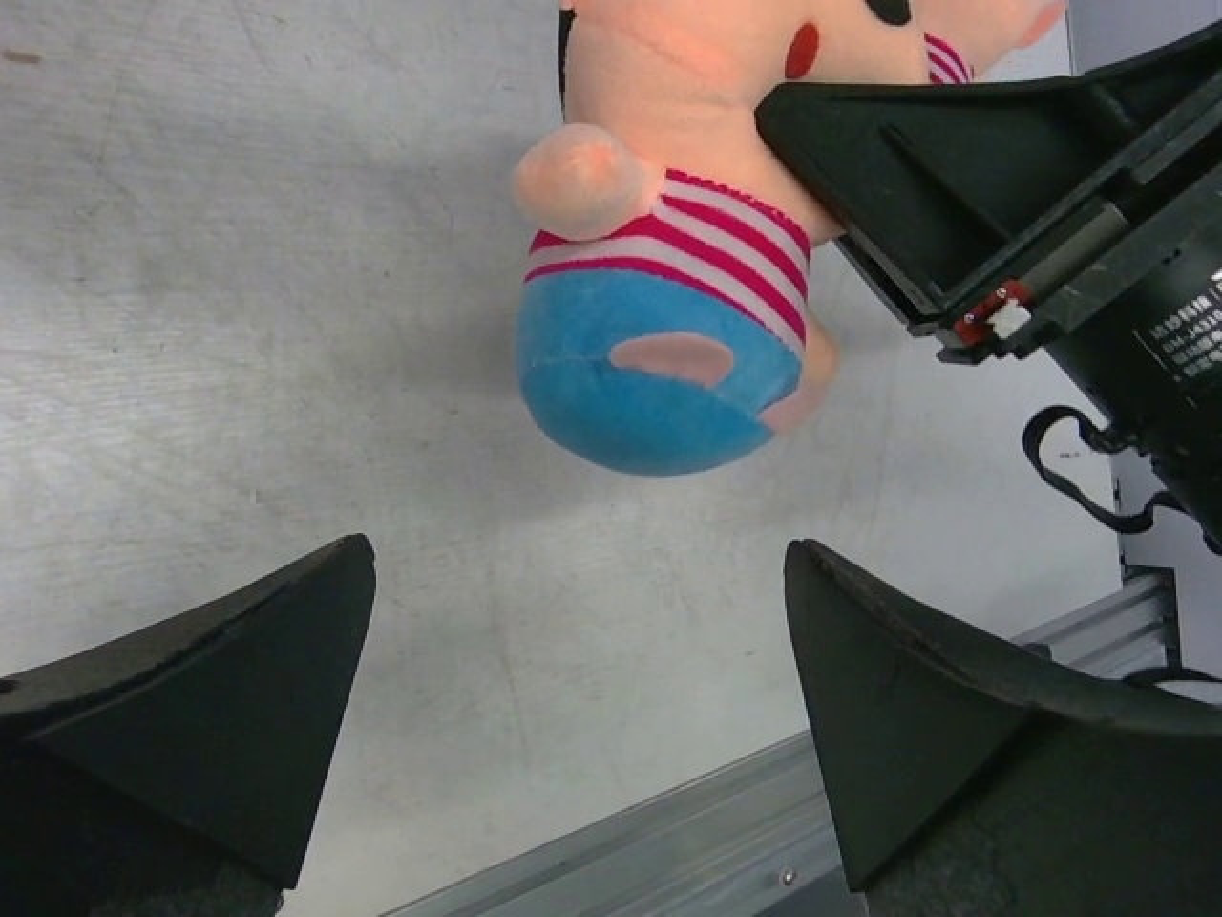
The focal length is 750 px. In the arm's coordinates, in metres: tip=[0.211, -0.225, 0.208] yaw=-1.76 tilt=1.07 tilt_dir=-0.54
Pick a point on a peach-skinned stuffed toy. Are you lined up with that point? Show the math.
Peach-skinned stuffed toy: pixel (673, 348)
Spot straight below the gripper: (351, 537)
Error right in the picture: about 0.034 m
Error up in the picture: about 0.049 m
Picture right, in the arm's axes = (cos(yaw), sin(yaw)) = (cos(-1.76), sin(-1.76)) = (-0.188, -0.982)
Picture up, in the arm's axes = (-sin(yaw), cos(yaw)) = (0.982, -0.188)
Move = error right * picture right + error up * picture up = 0.034 * (-0.188, -0.982) + 0.049 * (0.982, -0.188) = (0.042, -0.043) m
Goal = tip + move = (0.211, -0.225) + (0.042, -0.043) = (0.253, -0.268) m
Distance to move = sqrt(0.042^2 + (-0.043)^2) = 0.060 m
Lined up (within 0.02 m)? 0.060 >= 0.02, so no
